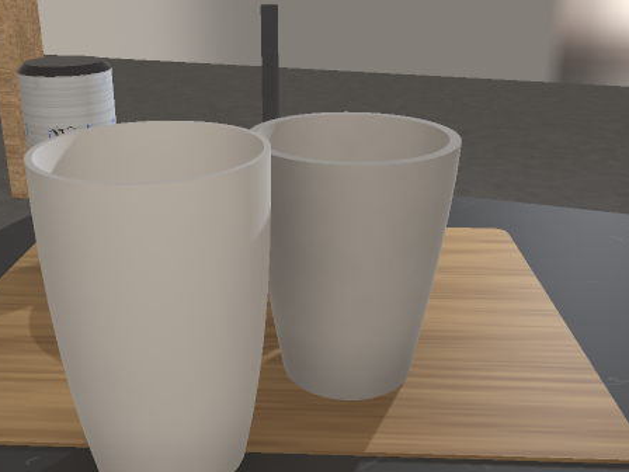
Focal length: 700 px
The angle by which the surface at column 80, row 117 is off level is 90°.
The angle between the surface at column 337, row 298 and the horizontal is 82°.
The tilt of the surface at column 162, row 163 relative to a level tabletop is 89°.
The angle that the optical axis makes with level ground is 22°.
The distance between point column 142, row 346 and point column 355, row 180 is 4 inches.
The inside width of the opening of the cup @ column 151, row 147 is 3 inches.
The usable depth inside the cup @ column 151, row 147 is 5 inches.
